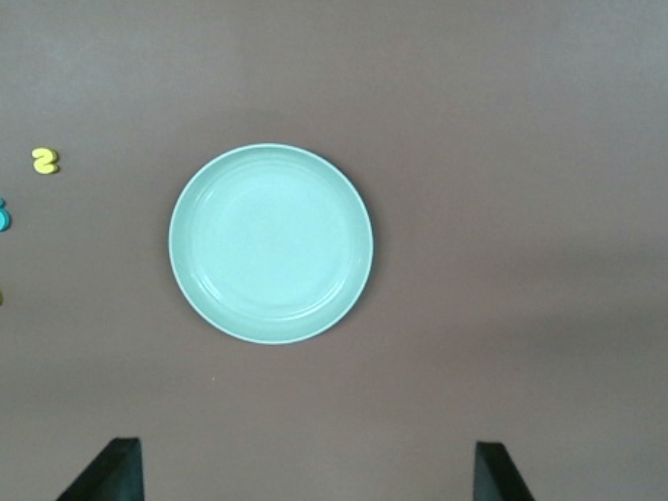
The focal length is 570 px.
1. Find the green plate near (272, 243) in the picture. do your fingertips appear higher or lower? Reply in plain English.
The fingertips are lower in the picture.
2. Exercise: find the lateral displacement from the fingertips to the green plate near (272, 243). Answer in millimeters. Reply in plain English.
Maybe 64 millimeters to the left.
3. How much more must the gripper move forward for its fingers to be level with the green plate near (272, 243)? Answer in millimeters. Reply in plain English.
About 408 millimeters.
